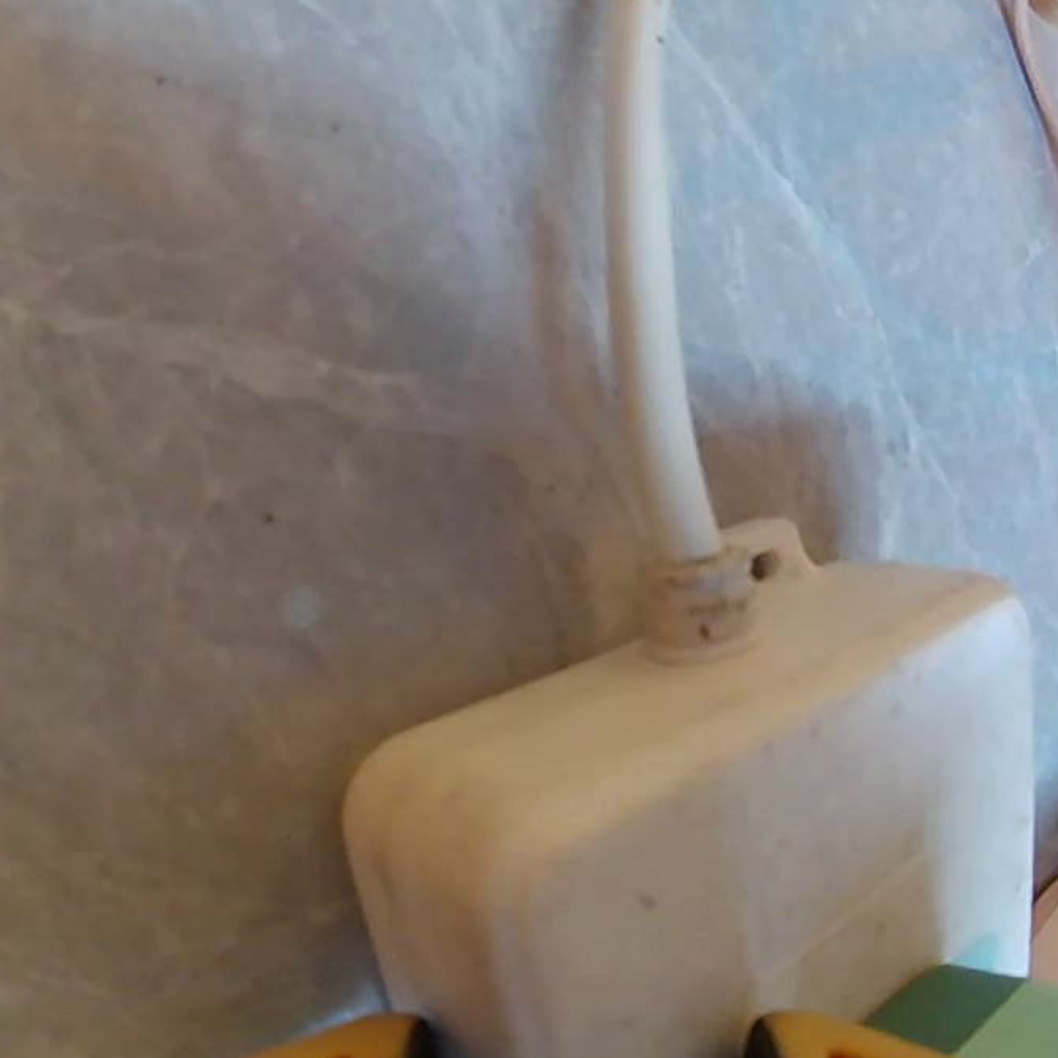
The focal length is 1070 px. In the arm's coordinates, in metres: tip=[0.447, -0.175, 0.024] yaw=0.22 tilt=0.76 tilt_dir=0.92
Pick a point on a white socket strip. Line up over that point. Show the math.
White socket strip: at (697, 771)
Where the gripper would land: (503, 998)
Gap right in the image ≈ 0.011 m
Gap up in the image ≈ 0.024 m
Image right, in the arm's axes = (cos(yaw), sin(yaw)) = (cos(0.22), sin(0.22)) = (0.976, 0.218)
Image up, in the arm's axes = (-sin(yaw), cos(yaw)) = (-0.218, 0.976)
Move = gap right × image right + gap up × image up = 0.011 × (0.976, 0.218) + 0.024 × (-0.218, 0.976) = (0.006, 0.026) m
New position = tip + move = (0.447, -0.175) + (0.006, 0.026) = (0.453, -0.149) m
Length of the move = √(0.006² + 0.026²) = 0.027 m
Lined up before the move (within 0.02 m)? 0.027 ≥ 0.02, so no
